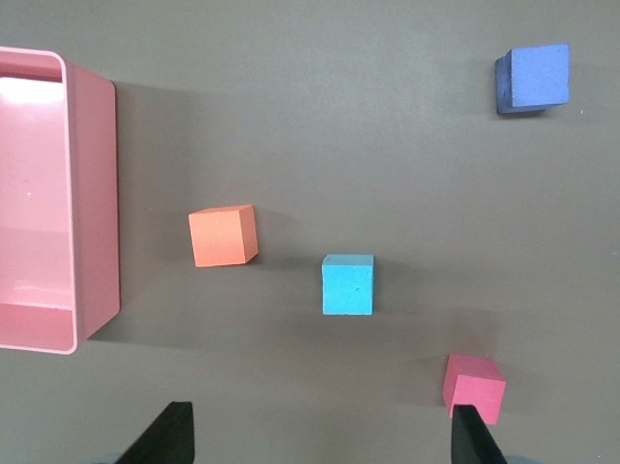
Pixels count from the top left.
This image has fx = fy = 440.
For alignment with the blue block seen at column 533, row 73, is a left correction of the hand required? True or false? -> false
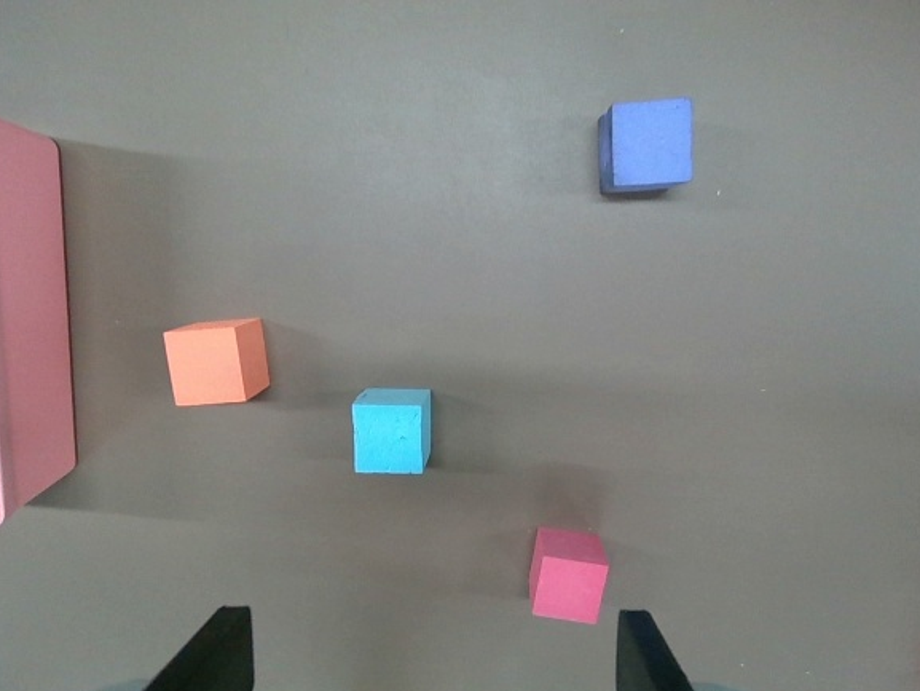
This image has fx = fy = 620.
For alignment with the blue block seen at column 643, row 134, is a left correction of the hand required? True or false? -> false
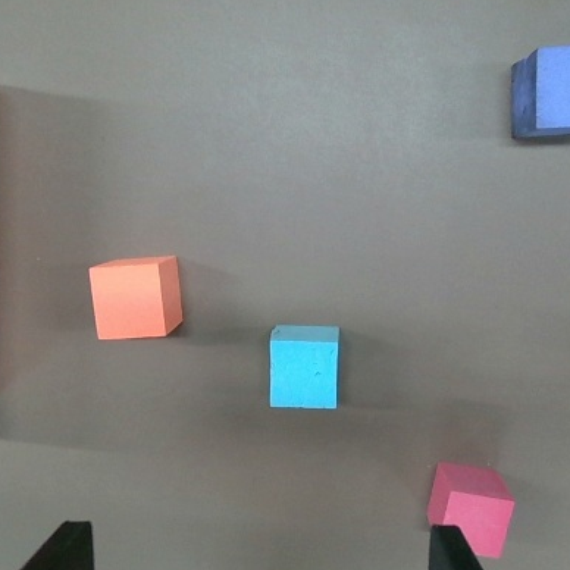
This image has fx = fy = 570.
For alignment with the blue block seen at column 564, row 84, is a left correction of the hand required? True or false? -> false
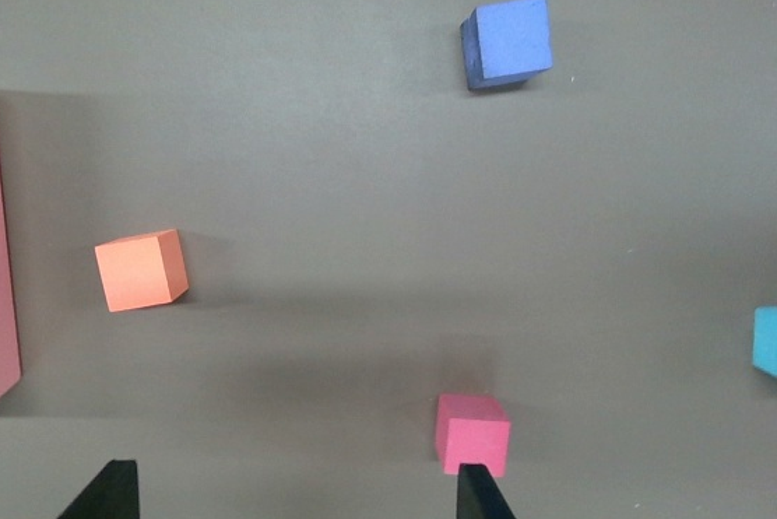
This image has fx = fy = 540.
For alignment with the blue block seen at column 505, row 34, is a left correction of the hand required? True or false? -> false
